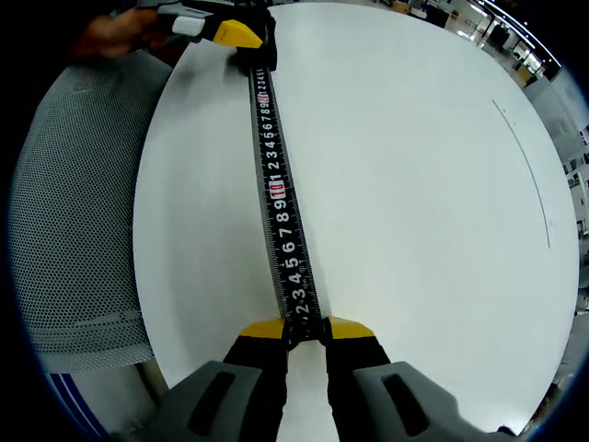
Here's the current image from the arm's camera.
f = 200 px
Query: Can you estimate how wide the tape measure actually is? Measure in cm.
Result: 2.3 cm
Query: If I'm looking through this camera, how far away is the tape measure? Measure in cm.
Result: 12.2 cm
